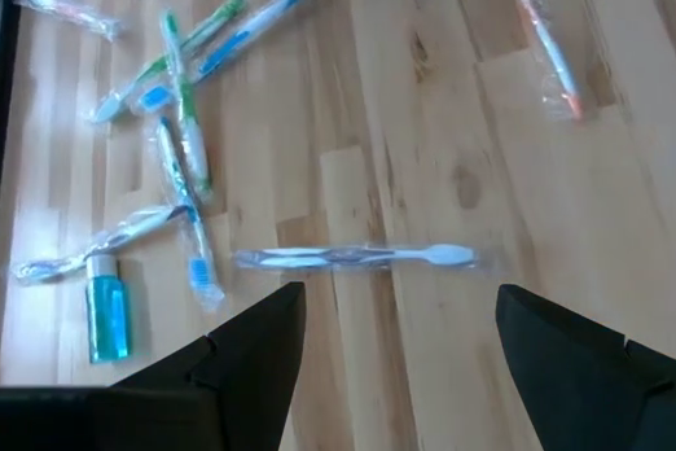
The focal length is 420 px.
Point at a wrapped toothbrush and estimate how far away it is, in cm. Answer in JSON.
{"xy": [358, 259], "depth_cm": 31.1}
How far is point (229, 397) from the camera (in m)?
0.06
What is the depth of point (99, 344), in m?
0.34
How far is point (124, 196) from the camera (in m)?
0.40
